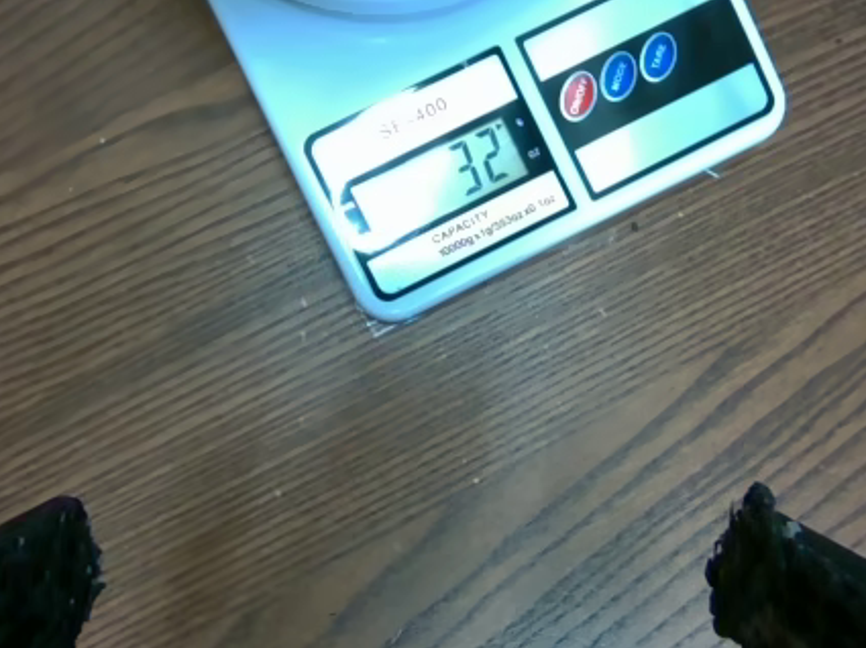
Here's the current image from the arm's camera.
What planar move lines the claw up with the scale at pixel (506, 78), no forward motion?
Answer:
2.7 centimetres to the right, then 4.5 centimetres up
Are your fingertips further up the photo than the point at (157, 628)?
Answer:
yes
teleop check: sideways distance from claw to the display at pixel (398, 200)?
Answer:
0.6 centimetres to the left
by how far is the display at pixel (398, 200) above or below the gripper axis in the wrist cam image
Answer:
1.1 centimetres up
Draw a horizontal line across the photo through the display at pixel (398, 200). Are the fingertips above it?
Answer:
no
